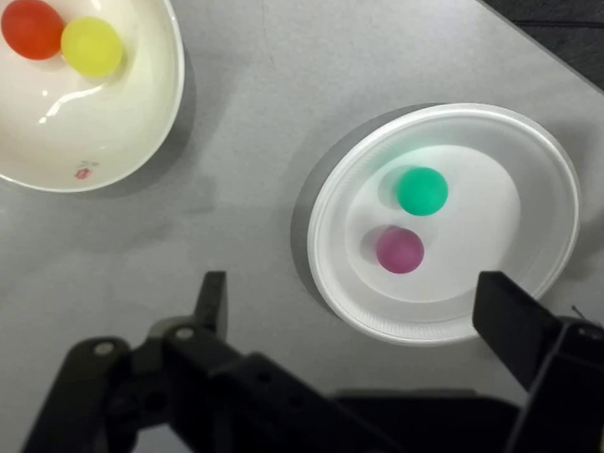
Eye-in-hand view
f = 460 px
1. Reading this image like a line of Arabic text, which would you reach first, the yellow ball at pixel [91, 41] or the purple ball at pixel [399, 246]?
the purple ball
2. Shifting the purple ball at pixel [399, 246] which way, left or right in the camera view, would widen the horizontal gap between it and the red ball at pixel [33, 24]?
right
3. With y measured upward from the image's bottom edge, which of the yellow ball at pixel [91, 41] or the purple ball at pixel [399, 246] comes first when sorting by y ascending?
the purple ball
